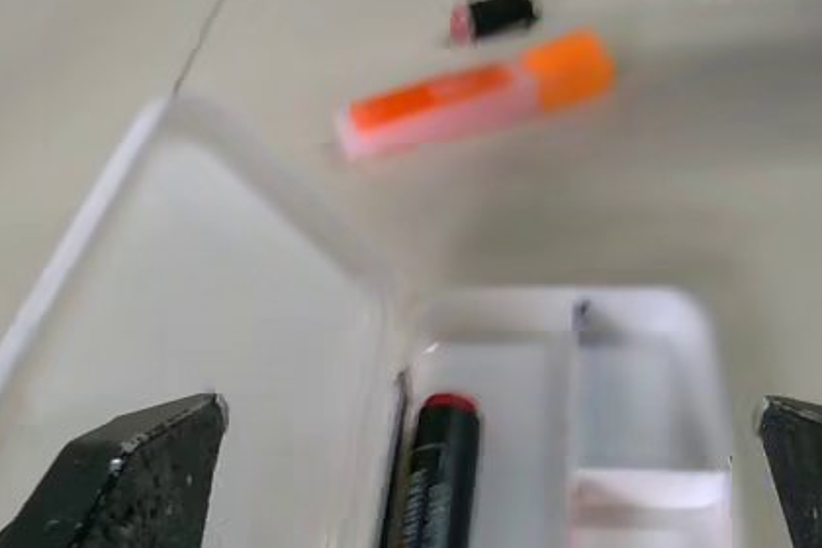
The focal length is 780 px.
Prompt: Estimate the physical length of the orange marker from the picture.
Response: 112 millimeters

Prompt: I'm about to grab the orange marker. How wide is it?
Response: 25 millimeters

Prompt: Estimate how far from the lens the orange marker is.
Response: 303 millimeters

